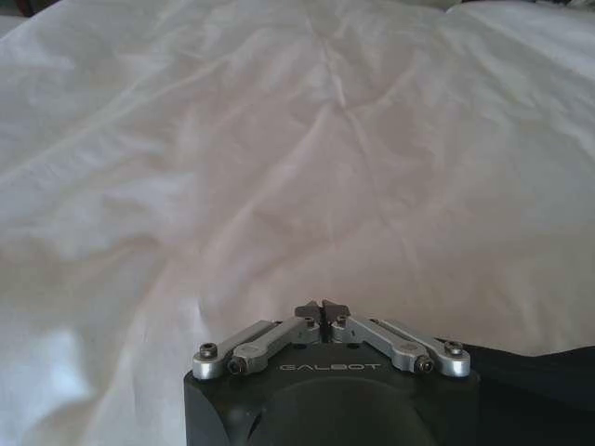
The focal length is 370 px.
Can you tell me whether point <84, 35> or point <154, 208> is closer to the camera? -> point <154, 208>
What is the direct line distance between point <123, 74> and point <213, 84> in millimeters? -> 122
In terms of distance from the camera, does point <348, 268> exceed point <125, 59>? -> No.
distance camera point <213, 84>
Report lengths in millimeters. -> 514
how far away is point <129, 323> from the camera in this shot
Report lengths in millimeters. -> 226
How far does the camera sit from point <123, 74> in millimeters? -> 499
